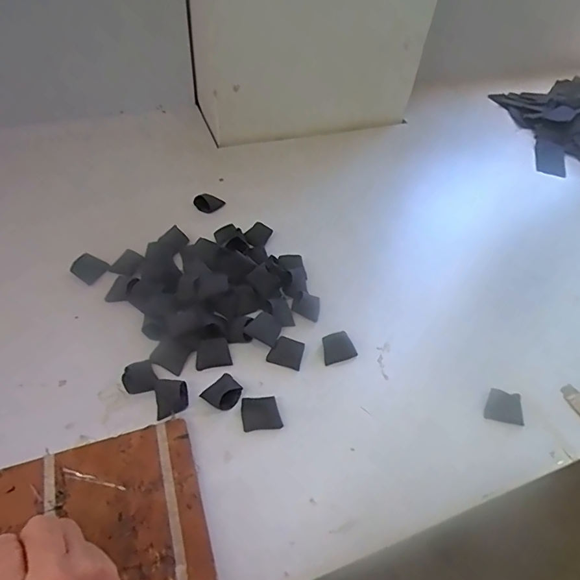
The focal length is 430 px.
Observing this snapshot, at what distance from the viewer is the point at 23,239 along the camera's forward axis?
510 millimetres

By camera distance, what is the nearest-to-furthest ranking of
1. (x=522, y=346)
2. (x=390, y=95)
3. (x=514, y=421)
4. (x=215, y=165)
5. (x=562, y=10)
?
(x=514, y=421), (x=522, y=346), (x=215, y=165), (x=390, y=95), (x=562, y=10)

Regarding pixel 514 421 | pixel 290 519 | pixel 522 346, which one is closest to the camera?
pixel 290 519

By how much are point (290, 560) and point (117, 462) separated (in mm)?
198

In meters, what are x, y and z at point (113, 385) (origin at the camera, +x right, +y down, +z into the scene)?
(-0.208, 0.113, 0.513)

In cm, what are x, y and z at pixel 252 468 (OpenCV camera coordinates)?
(-3.9, 18.8, 45.9)

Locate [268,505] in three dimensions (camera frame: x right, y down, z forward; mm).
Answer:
(-22, 217, 437)

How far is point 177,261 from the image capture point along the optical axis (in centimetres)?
65.2

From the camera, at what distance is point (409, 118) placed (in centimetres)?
100.7

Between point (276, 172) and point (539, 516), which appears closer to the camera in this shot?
point (276, 172)

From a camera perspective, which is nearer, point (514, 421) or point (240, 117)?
point (514, 421)

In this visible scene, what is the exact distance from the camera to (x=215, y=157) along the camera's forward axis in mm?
820

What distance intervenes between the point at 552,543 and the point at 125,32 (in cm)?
154.1

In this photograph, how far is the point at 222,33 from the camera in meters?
0.72

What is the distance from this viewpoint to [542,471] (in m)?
0.48

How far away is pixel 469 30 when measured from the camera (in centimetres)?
109.7

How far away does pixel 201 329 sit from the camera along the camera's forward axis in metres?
0.54

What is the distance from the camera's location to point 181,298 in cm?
58.2

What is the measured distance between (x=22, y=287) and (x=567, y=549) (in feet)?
4.66

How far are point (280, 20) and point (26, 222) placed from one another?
1.832 feet

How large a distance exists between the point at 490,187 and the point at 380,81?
31.0 cm

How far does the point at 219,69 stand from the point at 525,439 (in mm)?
735
